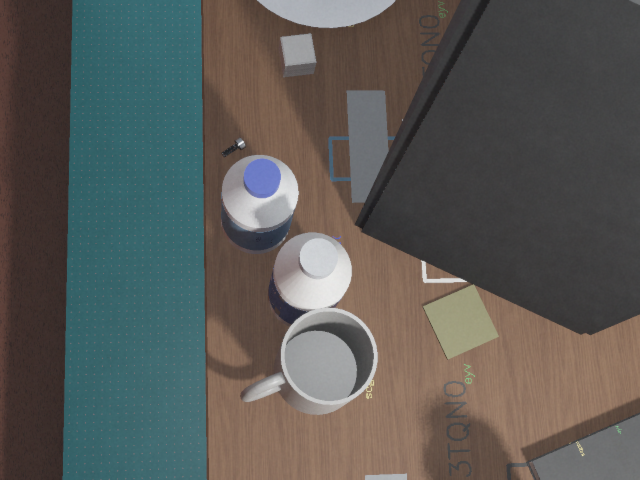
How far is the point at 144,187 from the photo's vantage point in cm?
188.2

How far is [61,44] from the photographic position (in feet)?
5.909

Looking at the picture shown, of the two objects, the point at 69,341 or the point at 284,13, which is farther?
the point at 69,341

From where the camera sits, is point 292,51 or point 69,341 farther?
point 69,341

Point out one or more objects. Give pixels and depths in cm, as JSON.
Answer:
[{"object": "cube", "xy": [297, 55], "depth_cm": 96.9}, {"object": "bottle", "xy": [308, 276], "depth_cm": 80.1}]

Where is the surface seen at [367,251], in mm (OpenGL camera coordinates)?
(45, -11, -961)

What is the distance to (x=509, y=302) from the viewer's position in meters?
0.963

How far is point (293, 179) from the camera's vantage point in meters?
0.866

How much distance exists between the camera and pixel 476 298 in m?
0.957

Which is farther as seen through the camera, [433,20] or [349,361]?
[433,20]

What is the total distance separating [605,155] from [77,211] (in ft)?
4.560

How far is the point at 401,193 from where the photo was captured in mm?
822

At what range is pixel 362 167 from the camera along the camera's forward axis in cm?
98.1

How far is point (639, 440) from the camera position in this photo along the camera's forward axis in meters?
0.924

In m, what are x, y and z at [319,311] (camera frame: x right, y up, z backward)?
(0.000, -0.058, -0.834)

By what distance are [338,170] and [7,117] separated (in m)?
0.542

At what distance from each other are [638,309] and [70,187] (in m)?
1.269

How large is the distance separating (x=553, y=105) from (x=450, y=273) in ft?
1.297
